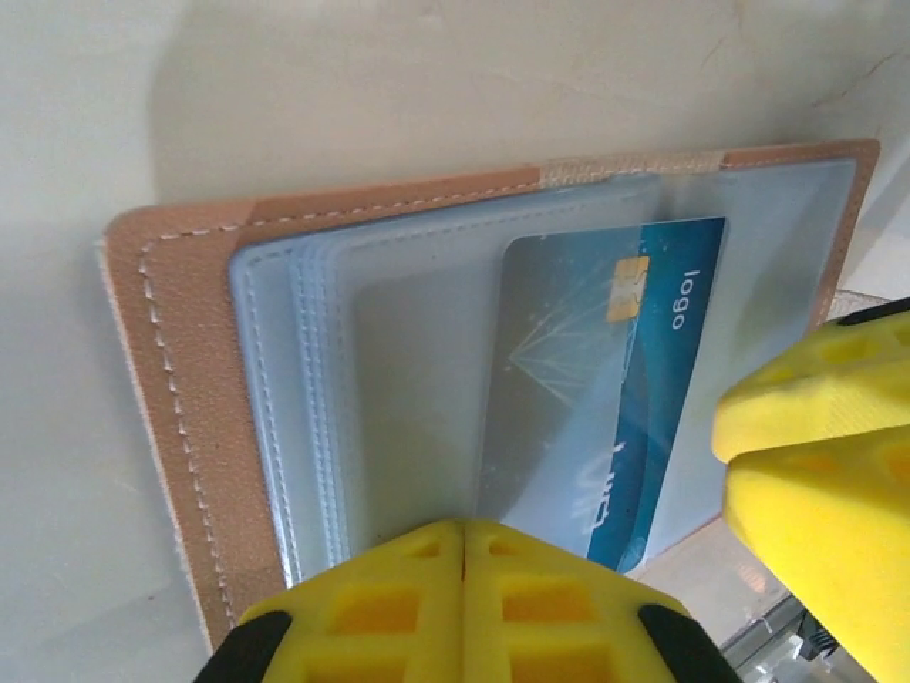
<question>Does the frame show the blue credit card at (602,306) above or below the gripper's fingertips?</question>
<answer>above</answer>
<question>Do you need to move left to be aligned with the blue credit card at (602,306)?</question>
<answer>no</answer>
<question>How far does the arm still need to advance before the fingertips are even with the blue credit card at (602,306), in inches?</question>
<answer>0.6</answer>
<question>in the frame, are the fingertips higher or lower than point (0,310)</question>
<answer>lower</answer>
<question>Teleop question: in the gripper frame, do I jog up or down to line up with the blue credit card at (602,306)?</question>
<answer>up</answer>
